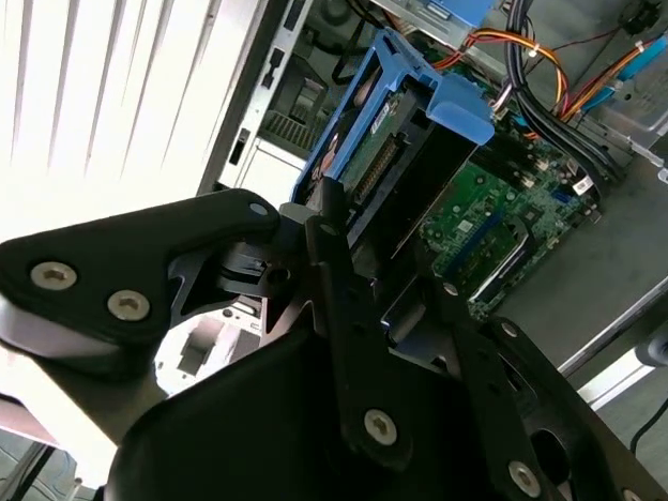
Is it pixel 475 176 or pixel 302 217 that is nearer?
pixel 302 217

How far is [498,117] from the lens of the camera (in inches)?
15.05

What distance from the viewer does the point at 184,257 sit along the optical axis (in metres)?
0.087

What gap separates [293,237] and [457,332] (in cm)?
4.8

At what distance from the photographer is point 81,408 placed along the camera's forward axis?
6.2cm

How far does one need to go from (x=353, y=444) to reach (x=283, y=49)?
0.236 m

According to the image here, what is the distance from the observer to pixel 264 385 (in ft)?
0.231

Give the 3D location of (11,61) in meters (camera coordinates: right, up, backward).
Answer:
(-0.321, 0.188, -0.414)

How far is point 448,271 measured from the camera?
492 millimetres

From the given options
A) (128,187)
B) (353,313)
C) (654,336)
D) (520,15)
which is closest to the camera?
(353,313)

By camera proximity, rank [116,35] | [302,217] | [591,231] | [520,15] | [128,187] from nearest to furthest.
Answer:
[302,217], [520,15], [116,35], [591,231], [128,187]

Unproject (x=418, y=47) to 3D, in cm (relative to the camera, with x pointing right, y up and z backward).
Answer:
(7.0, 17.0, -35.3)

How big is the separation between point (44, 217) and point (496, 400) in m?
0.582

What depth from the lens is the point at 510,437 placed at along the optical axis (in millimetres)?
74

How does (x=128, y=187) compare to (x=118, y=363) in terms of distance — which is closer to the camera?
(x=118, y=363)

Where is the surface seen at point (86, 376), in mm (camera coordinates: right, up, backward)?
(-39, -20, -66)

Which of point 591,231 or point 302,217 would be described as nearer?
point 302,217

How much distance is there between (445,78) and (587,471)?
103mm

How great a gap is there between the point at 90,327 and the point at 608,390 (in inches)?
28.65

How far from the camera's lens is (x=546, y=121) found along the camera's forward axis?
0.340 m

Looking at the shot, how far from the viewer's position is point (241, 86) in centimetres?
25.3

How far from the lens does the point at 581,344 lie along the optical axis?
0.360m

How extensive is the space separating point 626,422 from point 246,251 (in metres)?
2.502
